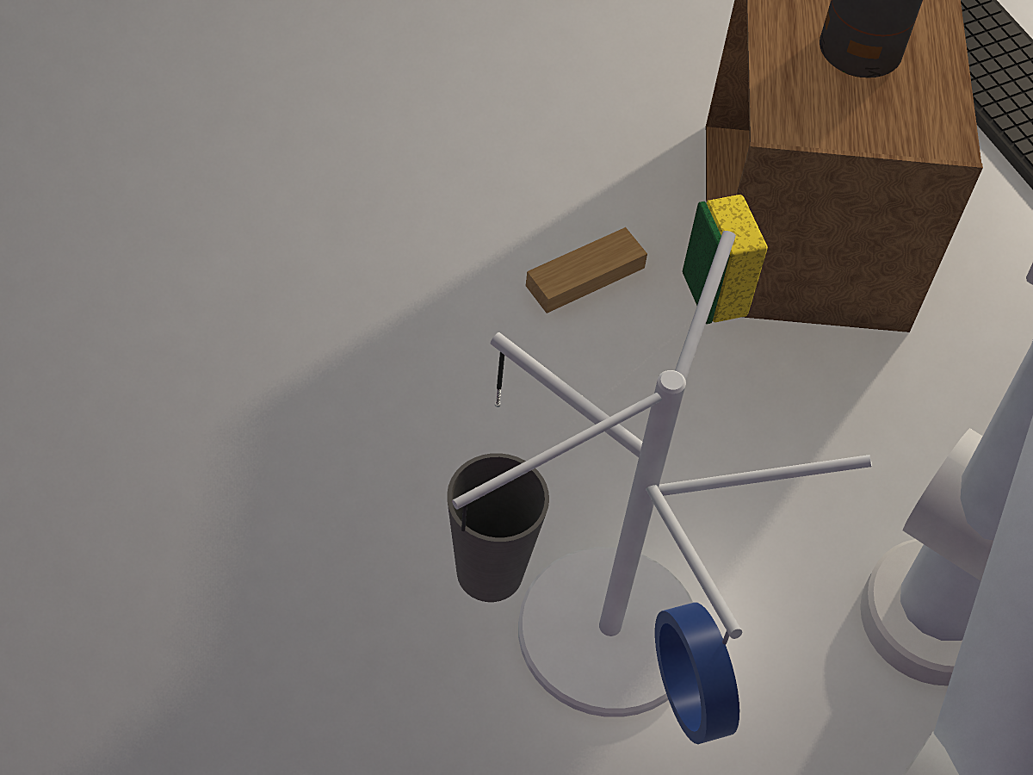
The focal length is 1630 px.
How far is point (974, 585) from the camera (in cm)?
130.0
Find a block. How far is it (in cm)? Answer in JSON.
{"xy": [585, 269], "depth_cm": 160.0}
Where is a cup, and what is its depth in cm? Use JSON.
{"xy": [496, 517], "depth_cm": 115.2}
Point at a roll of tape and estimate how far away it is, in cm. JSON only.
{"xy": [706, 669], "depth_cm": 108.2}
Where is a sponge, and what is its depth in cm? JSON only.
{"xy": [739, 259], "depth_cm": 121.3}
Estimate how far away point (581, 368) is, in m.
1.562
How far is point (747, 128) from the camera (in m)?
1.742
